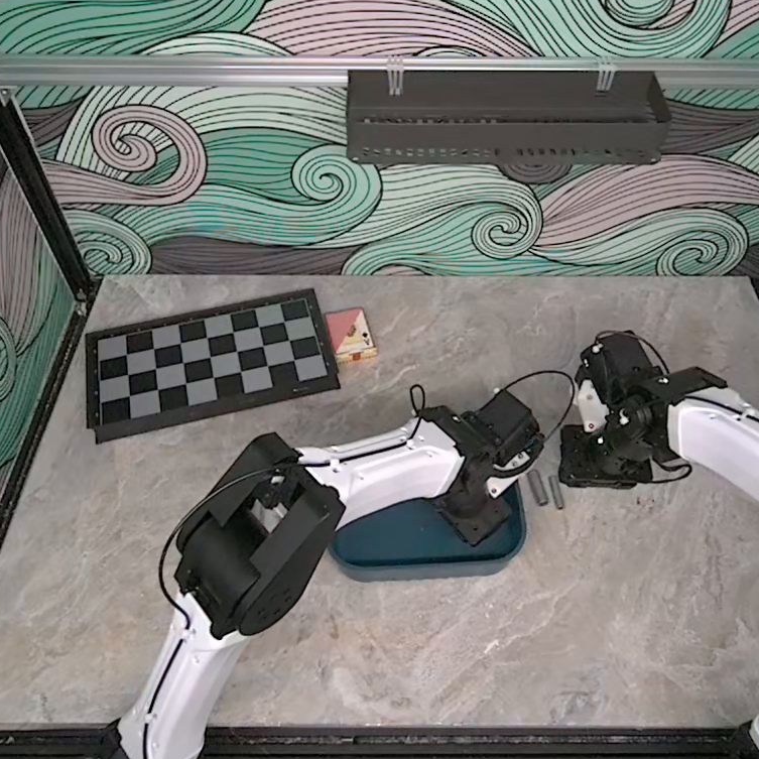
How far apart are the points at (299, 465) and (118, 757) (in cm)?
32.6
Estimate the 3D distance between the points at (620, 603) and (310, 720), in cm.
38.8
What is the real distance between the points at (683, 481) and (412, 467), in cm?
30.5
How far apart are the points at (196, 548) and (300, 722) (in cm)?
36.4
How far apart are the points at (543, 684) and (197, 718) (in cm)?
40.4
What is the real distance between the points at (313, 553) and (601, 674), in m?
0.472
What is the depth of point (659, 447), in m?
0.680
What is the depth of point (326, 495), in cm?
54.3
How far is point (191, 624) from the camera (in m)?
0.570
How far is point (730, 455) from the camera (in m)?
0.599
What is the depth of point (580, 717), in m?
0.807
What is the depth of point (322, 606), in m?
0.888
